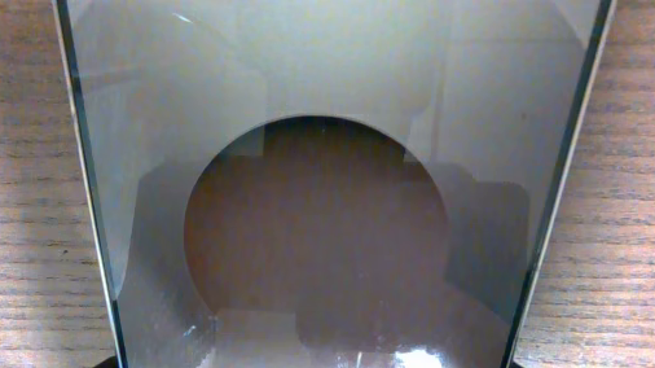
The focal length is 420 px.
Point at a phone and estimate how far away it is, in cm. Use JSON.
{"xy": [328, 140], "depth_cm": 6.6}
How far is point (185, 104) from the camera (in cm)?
6.4
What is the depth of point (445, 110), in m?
0.064
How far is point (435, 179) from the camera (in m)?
0.068
